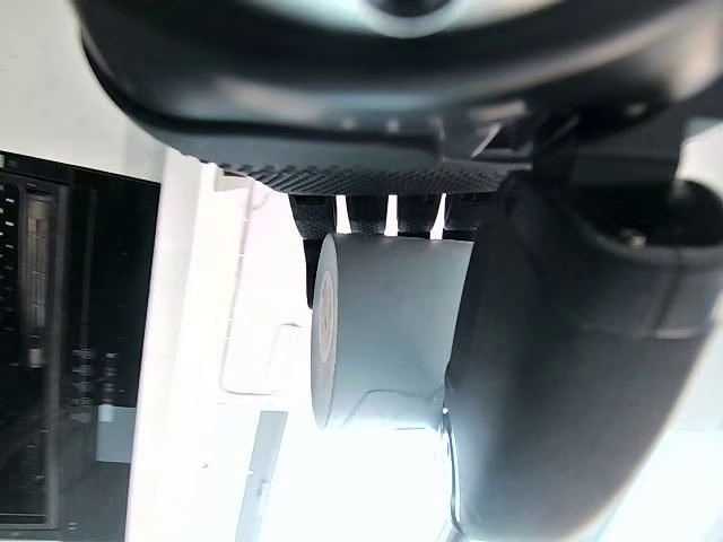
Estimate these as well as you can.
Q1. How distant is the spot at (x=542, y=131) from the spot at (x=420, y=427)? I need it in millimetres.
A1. ~85mm

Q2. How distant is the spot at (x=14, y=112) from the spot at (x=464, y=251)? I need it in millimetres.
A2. ~531mm

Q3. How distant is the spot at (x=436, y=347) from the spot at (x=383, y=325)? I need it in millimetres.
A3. ~18mm

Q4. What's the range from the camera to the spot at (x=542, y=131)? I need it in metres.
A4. ~0.048m

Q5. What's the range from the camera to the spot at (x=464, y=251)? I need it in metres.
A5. ~0.109m

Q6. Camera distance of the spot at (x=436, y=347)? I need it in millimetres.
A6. ~103mm

